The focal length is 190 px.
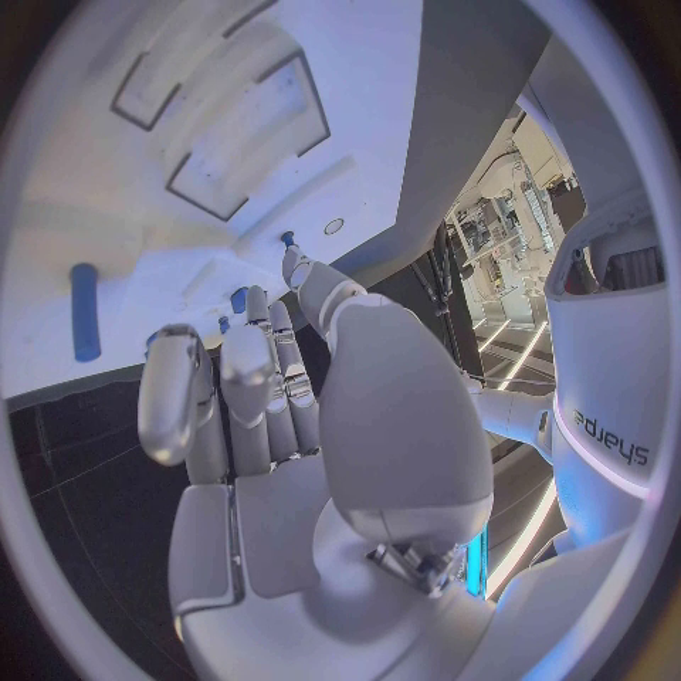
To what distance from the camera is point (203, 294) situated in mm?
167

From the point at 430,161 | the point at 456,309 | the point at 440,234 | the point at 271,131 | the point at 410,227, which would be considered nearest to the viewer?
the point at 271,131

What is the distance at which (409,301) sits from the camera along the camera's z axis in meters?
0.679

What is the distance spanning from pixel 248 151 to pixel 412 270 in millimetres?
716

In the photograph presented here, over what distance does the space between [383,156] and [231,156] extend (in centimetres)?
11.6

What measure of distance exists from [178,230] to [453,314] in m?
1.462

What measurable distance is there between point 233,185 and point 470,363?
1580 millimetres

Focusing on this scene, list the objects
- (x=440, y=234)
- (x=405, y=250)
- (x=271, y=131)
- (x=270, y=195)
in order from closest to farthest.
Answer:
(x=271, y=131)
(x=270, y=195)
(x=405, y=250)
(x=440, y=234)

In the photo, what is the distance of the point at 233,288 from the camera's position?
189mm

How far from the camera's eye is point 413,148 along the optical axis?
0.404 feet

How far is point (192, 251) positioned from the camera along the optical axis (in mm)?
113

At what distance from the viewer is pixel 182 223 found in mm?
87

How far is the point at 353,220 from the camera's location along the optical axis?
19.7 centimetres

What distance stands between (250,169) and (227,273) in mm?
110

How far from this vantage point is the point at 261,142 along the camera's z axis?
0.202 ft

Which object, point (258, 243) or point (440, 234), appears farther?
point (440, 234)

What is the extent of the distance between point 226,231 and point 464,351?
4.996 feet

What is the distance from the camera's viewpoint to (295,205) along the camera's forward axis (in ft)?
0.423

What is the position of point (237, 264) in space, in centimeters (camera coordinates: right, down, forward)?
(-8.7, -5.5, 15.8)

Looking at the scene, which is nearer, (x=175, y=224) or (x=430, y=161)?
(x=175, y=224)

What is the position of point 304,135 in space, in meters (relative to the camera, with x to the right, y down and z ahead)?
(-0.013, -0.073, 0.067)

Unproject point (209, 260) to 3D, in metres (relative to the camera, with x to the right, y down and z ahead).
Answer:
(-0.100, -0.052, 0.132)

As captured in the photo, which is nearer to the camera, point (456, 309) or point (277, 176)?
point (277, 176)
